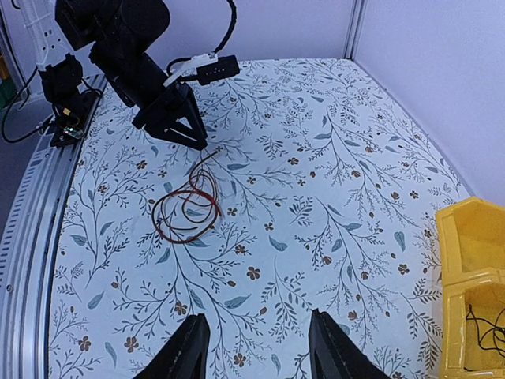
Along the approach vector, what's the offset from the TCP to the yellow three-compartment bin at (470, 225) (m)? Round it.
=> 0.20 m
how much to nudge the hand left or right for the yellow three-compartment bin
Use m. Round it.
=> Right: 0.33 m
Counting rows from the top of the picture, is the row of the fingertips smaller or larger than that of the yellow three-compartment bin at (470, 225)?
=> Larger
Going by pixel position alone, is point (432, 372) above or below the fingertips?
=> Below
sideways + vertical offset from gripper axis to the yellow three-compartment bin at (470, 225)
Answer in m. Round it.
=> Right: 0.33 m and down: 0.10 m
